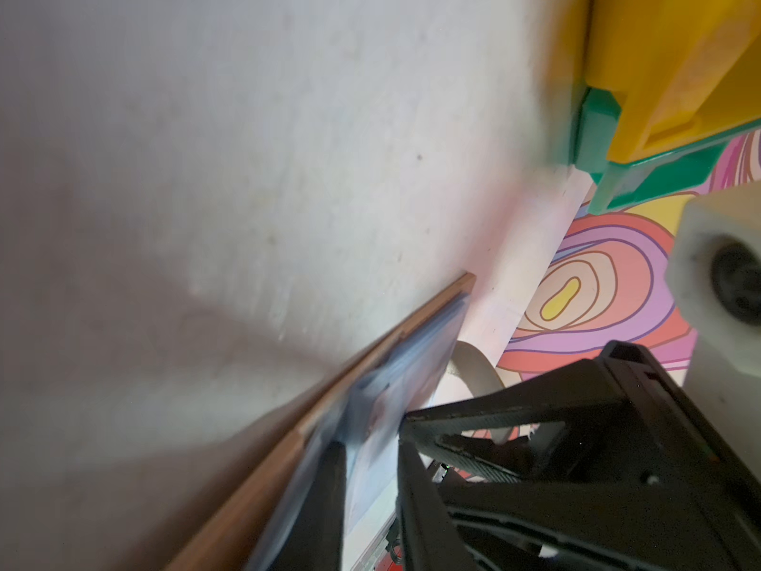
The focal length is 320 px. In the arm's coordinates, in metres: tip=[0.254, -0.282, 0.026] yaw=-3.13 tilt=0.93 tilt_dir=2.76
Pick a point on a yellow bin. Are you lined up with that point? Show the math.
Yellow bin: pixel (700, 66)
Where the gripper would land, going straight down: (352, 444)
Gap right in the image ≈ 0.116 m
Gap up in the image ≈ 0.080 m
Image right, in the arm's axes = (cos(yaw), sin(yaw)) = (cos(-3.13), sin(-3.13)) = (-1.000, -0.012)
Image up, in the arm's axes = (-sin(yaw), cos(yaw)) = (0.012, -1.000)
Move = gap right · image right + gap up · image up = 0.116 · (-1.000, -0.012) + 0.080 · (0.012, -1.000) = (-0.115, -0.081) m
Goal = tip + move = (0.254, -0.282) + (-0.115, -0.081) = (0.139, -0.363) m
Length of the move = √((-0.115)² + (-0.081)²) = 0.141 m
Lined up (within 0.02 m)? 0.141 ≥ 0.02, so no
